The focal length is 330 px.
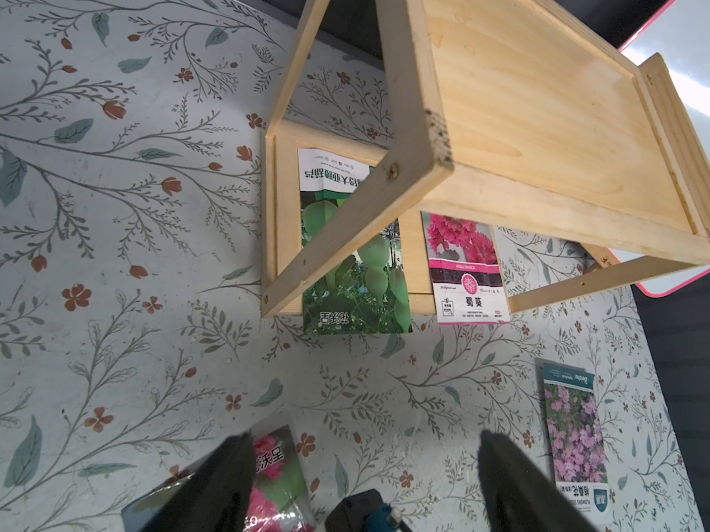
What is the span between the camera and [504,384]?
15.81 inches

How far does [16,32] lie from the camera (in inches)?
10.39

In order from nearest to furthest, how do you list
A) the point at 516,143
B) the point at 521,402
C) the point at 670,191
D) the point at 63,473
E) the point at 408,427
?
the point at 516,143, the point at 63,473, the point at 670,191, the point at 408,427, the point at 521,402

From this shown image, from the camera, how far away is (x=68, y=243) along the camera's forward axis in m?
0.242

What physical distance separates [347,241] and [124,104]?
0.864ft

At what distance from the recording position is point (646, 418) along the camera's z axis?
52.0 cm

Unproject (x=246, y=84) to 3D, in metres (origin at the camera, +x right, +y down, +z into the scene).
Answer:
(-0.113, -0.178, 0.350)

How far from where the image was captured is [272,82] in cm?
36.7

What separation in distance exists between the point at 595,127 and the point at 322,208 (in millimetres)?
217

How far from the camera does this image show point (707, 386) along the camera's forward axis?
567 millimetres

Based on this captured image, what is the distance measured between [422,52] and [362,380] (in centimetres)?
26.5

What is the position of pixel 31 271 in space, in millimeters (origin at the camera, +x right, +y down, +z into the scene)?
(-216, 3, 229)

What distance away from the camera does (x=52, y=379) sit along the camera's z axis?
0.717ft

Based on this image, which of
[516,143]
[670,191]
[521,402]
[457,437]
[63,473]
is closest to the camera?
[516,143]

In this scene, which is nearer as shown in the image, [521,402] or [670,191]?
[670,191]

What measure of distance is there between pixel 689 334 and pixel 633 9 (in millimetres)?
525

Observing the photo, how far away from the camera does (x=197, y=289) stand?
0.273 metres

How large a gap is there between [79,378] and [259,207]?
0.178 meters

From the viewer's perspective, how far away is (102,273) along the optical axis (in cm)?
24.6

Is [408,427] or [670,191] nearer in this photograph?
[670,191]

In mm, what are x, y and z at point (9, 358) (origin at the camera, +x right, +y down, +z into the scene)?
(-214, 53, 212)

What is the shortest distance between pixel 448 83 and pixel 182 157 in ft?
0.803
